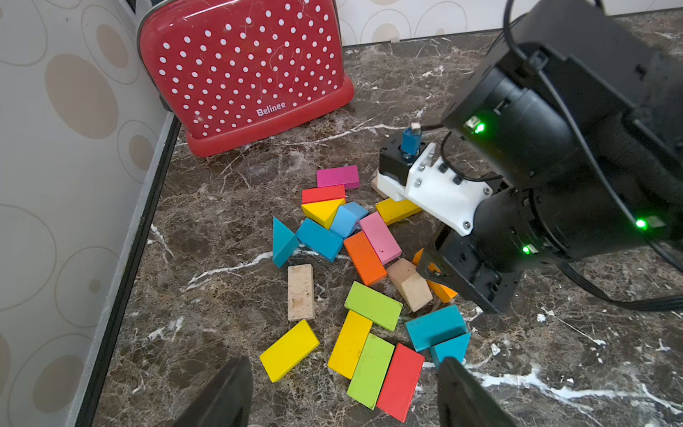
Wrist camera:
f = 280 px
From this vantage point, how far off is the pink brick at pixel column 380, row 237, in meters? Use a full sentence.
Relative to the camera, the pink brick at pixel column 380, row 237 sits at a depth of 0.346 m.
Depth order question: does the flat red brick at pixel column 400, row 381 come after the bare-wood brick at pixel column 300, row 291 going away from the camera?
Nope.
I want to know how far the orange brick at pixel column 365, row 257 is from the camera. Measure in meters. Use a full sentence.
The distance between the lens and the orange brick at pixel column 365, row 257 is 0.337 m.
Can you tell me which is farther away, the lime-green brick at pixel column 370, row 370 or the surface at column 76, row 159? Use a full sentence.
Between the lime-green brick at pixel column 370, row 370 and the surface at column 76, row 159, the more distant from the lens is the surface at column 76, row 159.
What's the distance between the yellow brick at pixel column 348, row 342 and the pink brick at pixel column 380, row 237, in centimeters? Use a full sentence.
The distance from the yellow brick at pixel column 348, row 342 to the pink brick at pixel column 380, row 237 is 12.1 cm.
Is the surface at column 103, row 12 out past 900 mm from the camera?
Nope.
